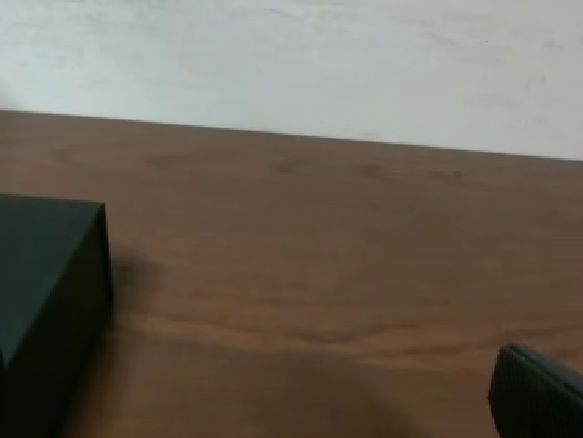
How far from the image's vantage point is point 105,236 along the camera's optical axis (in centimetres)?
31.0

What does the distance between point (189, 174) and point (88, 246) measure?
9.19 inches

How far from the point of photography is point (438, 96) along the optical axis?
57.9cm

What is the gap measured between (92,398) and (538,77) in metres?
0.54

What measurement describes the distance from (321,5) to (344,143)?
0.16 m

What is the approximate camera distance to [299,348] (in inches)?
13.15

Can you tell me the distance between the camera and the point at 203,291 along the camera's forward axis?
36.7 centimetres

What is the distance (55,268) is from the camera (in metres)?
0.25

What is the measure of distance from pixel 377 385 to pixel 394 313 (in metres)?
0.07

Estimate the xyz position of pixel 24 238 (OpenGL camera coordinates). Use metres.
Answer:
(-0.146, -0.011, -0.265)

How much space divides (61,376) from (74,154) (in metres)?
0.32

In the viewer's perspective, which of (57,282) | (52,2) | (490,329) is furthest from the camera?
(52,2)

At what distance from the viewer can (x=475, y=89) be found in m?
0.58

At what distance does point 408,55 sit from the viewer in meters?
0.55

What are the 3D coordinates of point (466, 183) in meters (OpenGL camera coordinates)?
(0.183, 0.038, -0.552)

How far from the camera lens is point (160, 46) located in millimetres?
546

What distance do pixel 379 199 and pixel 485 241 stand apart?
103mm

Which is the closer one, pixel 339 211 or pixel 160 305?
pixel 160 305

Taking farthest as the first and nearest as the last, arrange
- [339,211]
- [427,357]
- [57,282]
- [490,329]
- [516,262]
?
[339,211], [516,262], [490,329], [427,357], [57,282]

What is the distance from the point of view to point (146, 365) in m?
0.31

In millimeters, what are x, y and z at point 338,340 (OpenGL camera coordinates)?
(30, -80, -344)

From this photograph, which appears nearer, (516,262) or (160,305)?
(160,305)

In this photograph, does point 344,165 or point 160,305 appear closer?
point 160,305
